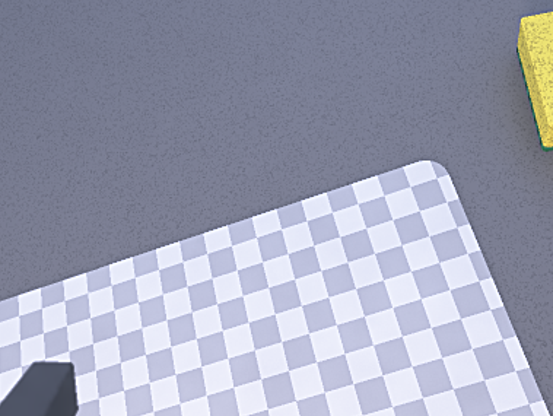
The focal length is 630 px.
**Question:** At what distance from the camera does the spot at (73, 291) appear (inches)?
**Answer:** 18.7

**Question:** what depth is the spot at (413, 38) at
Give it in inches.
**Answer:** 18.9

**Question:** What is the distance between the camera and the spot at (312, 31) (inches)?
**Answer:** 20.0

**Question:** From the camera, how far is the spot at (317, 66) (inches)?
**Answer:** 19.5

**Question:** If I'm looking through this camera, how far away is the spot at (276, 243) (inches)?
**Answer:** 17.6

**Question:** Distance, the spot at (223, 278) to the spot at (276, 243) (inches)?
**Answer:** 1.8

**Question:** Has the spot at (223, 278) got more than 10 in of space between it and the camera? Yes or no?
**Answer:** Yes.

**Question:** Guess how far the spot at (156, 371) is from the lens. Give it in inches.
**Answer:** 17.2

